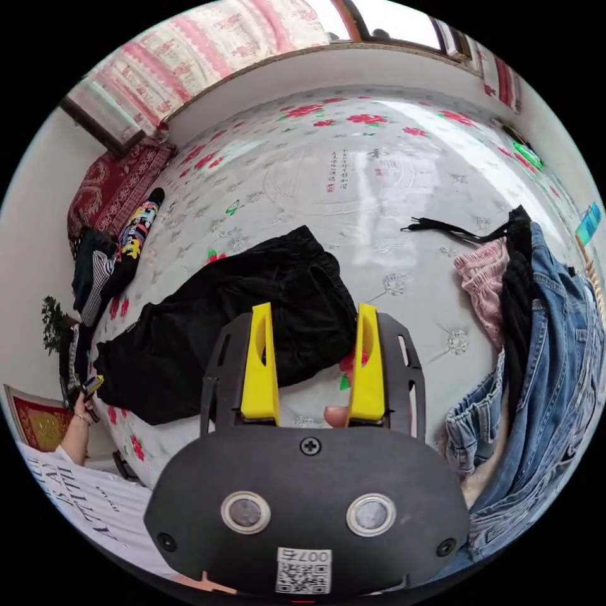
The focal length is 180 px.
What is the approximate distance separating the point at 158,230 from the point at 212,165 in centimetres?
30.1

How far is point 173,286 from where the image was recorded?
12.05 inches

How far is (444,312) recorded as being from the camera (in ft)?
0.56

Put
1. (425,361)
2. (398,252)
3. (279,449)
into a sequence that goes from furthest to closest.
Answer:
(398,252) → (425,361) → (279,449)

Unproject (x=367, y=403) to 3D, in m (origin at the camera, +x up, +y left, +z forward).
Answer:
(-0.036, -0.025, 0.061)

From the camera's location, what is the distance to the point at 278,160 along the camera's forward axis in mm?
338

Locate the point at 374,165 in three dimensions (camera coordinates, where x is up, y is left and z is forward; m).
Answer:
(0.277, -0.135, 0.259)

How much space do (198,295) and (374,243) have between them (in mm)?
272

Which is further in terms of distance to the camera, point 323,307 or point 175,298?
point 175,298

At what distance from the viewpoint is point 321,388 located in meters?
0.19

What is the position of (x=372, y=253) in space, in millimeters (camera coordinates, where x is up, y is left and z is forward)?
(72, -87, 214)

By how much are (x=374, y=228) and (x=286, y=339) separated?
19.0 centimetres

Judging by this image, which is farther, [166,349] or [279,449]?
[166,349]

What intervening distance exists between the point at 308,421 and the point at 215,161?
0.80 meters

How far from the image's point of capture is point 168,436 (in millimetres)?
213

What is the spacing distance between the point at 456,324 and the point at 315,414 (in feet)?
0.64

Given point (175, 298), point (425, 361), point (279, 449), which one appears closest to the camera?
point (279, 449)

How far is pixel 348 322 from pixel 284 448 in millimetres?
141

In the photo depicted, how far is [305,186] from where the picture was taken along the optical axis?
0.925 feet

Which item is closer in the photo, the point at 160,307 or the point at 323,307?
the point at 323,307

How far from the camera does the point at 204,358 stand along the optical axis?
22.2 centimetres

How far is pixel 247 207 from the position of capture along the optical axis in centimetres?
30.6

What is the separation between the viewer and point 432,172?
22.3 centimetres
